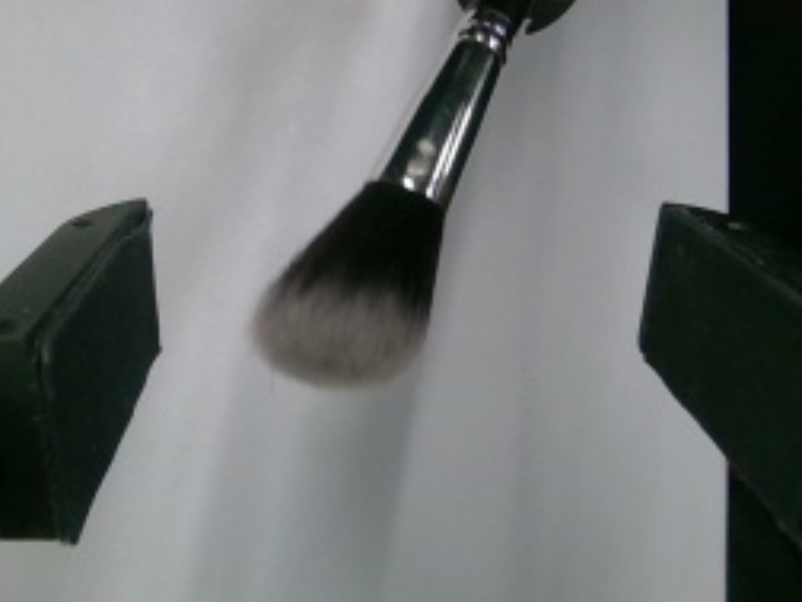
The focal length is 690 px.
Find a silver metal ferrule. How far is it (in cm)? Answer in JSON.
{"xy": [437, 135], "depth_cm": 12.2}
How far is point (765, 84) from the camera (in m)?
0.244
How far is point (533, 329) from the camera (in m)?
0.212
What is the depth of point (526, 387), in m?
0.208
